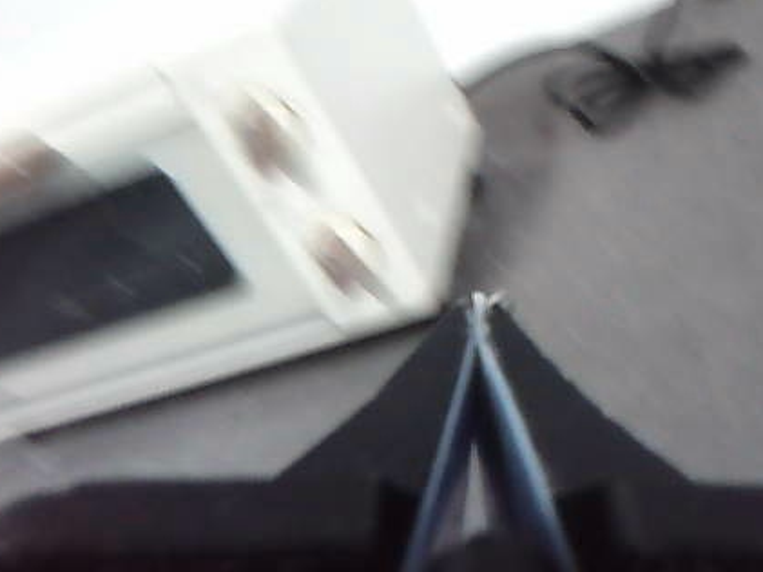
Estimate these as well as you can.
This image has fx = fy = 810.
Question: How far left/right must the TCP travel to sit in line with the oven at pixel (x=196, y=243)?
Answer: left 15.1 cm

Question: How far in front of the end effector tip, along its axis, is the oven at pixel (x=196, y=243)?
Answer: 27.9 cm

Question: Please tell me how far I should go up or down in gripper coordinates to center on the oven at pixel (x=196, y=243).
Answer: down 12.5 cm

